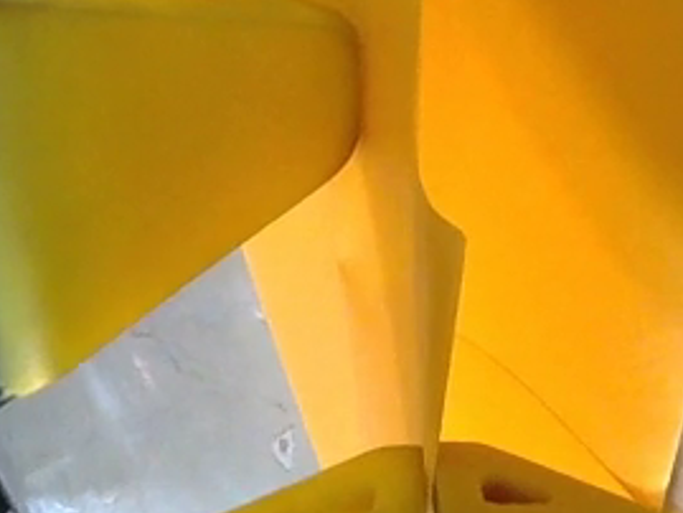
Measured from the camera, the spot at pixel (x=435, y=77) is 10.8 centimeters away.
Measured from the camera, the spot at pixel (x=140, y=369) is 22.0 centimeters away.
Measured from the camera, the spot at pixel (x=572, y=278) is 10.1 centimeters away.
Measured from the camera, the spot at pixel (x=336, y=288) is 13.8 centimeters away.
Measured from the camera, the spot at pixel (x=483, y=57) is 10.1 centimeters away.
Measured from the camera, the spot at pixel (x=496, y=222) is 10.8 centimeters away.
